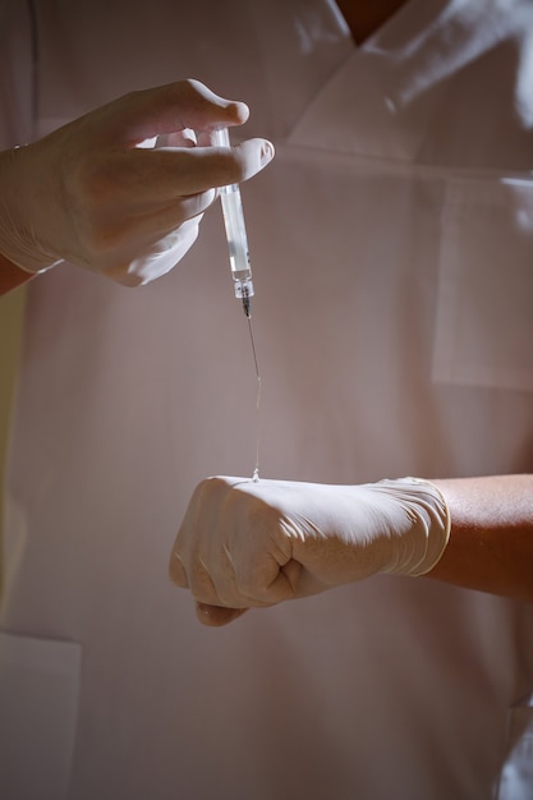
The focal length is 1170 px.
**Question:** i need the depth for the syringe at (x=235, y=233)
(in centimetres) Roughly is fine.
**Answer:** The camera sees the syringe at (x=235, y=233) at a depth of 70 centimeters.

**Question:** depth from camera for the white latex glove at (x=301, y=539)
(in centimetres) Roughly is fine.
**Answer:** The camera sees the white latex glove at (x=301, y=539) at a depth of 66 centimeters.

